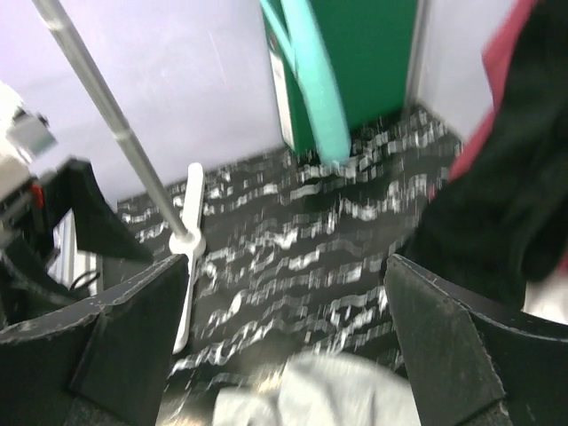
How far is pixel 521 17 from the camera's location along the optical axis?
0.34 metres

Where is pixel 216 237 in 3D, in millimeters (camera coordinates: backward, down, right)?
(-620, 37, -127)

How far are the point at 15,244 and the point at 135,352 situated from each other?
189 mm

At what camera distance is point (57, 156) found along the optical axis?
2.038 feet

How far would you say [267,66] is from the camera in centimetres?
64.1

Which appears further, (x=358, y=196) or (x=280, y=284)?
(x=358, y=196)

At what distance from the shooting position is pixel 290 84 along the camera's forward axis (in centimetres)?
60.5

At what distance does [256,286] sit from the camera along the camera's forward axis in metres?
0.55

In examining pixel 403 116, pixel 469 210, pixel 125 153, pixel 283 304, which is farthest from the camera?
pixel 403 116

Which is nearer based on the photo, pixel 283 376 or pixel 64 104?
pixel 283 376

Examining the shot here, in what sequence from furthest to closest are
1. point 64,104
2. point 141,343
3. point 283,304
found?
point 64,104 > point 283,304 > point 141,343

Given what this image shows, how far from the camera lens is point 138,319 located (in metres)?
0.10

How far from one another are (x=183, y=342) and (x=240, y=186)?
1.030 feet

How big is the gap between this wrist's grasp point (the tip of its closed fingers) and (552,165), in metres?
0.26

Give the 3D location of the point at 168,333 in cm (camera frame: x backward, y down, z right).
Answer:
(-12.5, 4.2, -4.3)

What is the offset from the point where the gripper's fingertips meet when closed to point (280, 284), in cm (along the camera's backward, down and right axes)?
(-39.8, 8.7, -1.0)

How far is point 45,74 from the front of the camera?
52.5 cm

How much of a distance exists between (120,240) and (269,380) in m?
0.26

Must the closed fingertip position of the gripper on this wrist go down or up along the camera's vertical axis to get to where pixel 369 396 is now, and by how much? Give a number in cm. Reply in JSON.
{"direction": "down", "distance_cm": 17.5}

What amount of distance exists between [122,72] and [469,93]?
61.0 centimetres

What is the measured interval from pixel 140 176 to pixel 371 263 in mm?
363

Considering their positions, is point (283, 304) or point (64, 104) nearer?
point (283, 304)

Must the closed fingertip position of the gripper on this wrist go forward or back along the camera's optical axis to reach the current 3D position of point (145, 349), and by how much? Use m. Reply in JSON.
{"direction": "back", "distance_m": 0.044}

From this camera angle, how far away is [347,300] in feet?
1.69

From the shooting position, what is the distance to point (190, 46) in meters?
0.57

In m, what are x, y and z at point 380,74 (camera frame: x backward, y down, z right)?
(-0.695, -0.285, 0.186)

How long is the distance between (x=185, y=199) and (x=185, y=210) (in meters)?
0.03
